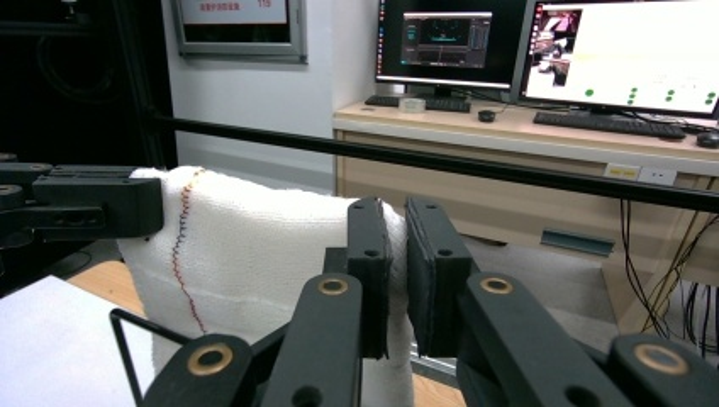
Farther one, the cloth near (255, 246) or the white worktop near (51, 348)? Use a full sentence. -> When the cloth near (255, 246) and the white worktop near (51, 348) are compared by camera distance, the farther is the white worktop.
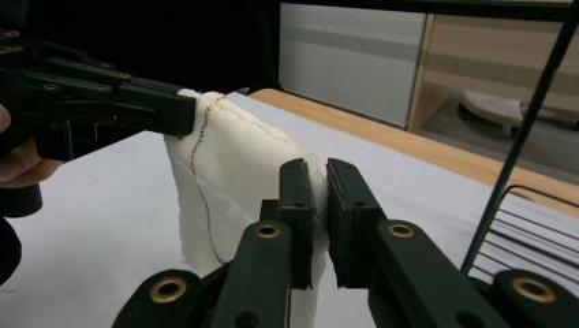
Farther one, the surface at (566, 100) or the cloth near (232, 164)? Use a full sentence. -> When the surface at (566, 100) and the cloth near (232, 164) are compared by camera distance, the farther is the surface at (566, 100).
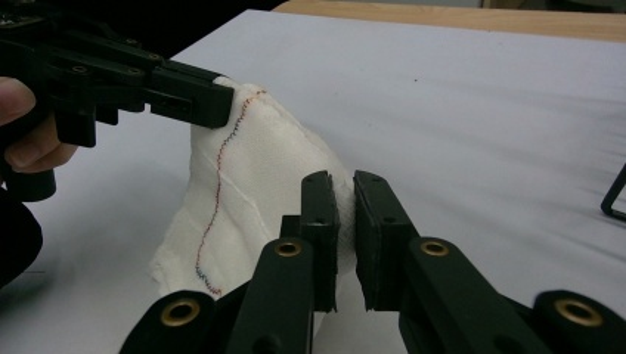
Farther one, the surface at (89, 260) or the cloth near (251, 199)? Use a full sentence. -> When the surface at (89, 260) and the cloth near (251, 199) are compared by camera distance, the farther is the surface at (89, 260).
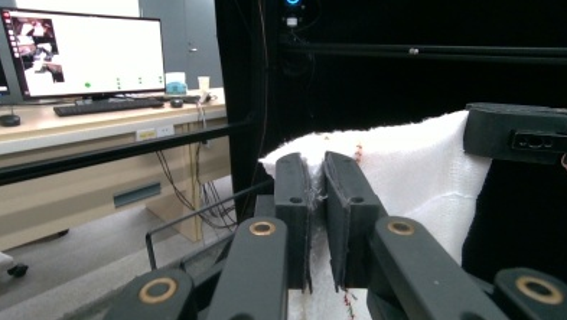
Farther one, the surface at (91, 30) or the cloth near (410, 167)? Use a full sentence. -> When the surface at (91, 30) and the cloth near (410, 167) are compared by camera distance, the farther is the surface at (91, 30).
